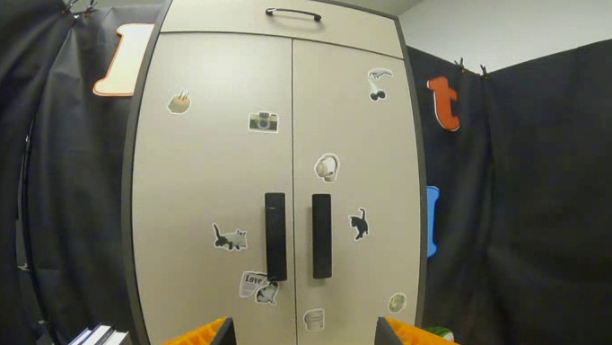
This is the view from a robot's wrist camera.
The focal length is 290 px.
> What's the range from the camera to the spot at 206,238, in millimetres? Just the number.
399
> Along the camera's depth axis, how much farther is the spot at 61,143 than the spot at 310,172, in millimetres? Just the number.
115
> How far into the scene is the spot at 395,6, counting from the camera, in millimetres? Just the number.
1877
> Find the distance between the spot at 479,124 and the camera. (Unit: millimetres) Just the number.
1133
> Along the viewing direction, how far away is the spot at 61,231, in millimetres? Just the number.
553
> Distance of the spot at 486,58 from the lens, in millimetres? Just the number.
1320
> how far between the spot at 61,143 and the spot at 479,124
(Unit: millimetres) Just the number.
1580
